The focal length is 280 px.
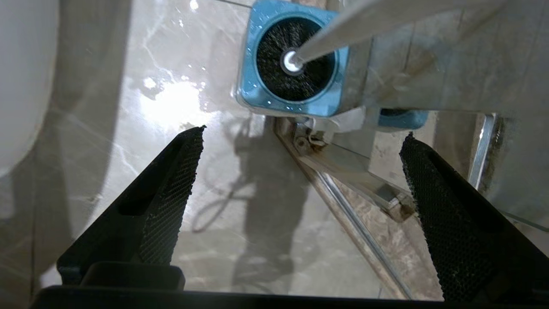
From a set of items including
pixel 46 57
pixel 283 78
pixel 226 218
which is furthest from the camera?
pixel 226 218

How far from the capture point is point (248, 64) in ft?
0.86

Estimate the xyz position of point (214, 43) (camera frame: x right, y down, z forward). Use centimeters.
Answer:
(-9.2, -16.7, 41.4)

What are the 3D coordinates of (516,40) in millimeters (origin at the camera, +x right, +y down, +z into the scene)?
(440, -207, 495)

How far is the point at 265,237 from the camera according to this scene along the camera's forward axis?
499mm

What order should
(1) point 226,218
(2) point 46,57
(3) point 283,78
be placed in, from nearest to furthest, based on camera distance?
(3) point 283,78, (2) point 46,57, (1) point 226,218

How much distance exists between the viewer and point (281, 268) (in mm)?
519

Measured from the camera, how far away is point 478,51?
1.591 feet

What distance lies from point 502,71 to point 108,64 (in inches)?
26.38

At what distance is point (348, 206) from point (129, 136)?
14.59 inches

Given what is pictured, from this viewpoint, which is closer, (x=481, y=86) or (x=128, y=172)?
(x=128, y=172)

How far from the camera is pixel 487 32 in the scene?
480 mm

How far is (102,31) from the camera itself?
38.0 centimetres

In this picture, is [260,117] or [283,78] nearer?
[283,78]

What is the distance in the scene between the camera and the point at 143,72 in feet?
1.32

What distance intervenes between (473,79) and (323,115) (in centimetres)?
38.6

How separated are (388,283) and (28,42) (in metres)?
0.68

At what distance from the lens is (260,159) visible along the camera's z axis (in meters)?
0.47

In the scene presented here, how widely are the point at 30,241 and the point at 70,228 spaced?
0.06m

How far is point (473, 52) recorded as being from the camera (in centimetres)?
48.3

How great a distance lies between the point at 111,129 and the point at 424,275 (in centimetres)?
62.7

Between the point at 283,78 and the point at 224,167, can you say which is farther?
the point at 224,167

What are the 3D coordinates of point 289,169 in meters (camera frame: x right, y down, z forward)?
(0.025, 0.025, 0.481)
